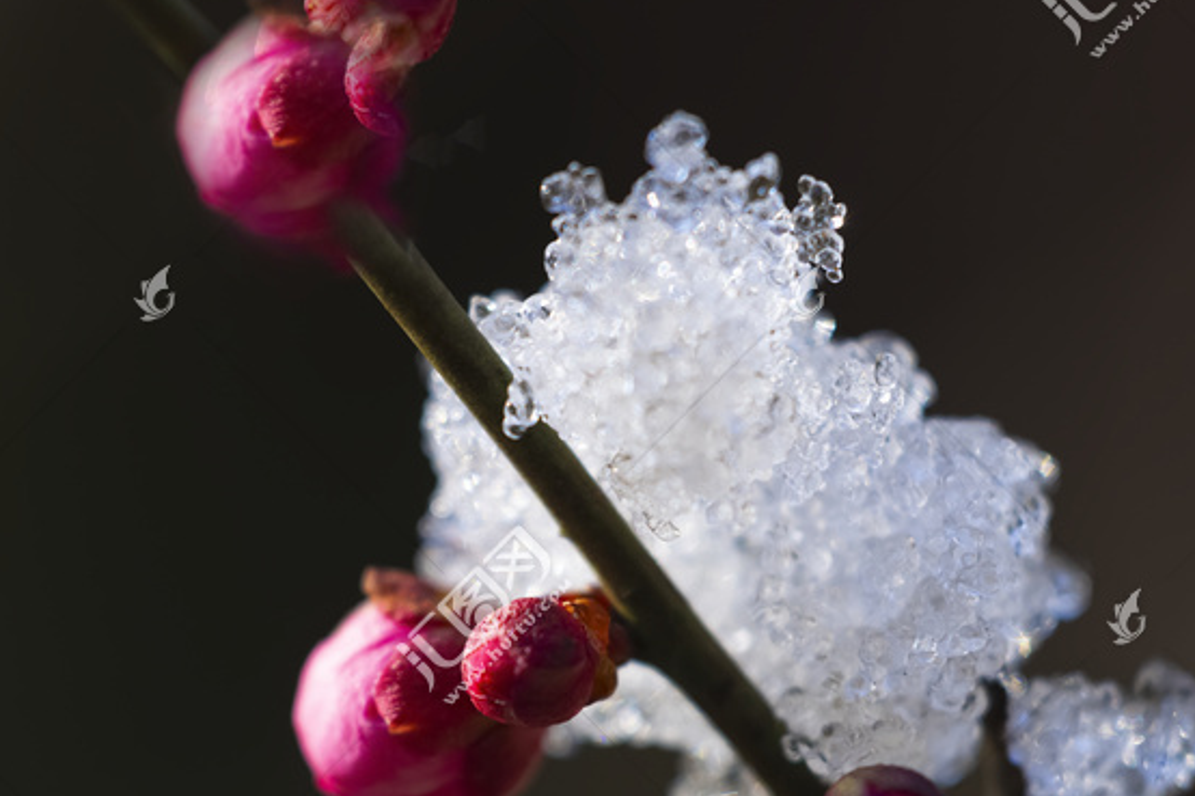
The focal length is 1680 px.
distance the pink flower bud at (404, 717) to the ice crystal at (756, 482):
1.4cm.
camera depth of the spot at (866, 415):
5.5cm.
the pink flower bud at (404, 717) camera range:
5.1cm.
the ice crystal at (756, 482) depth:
5.6cm.
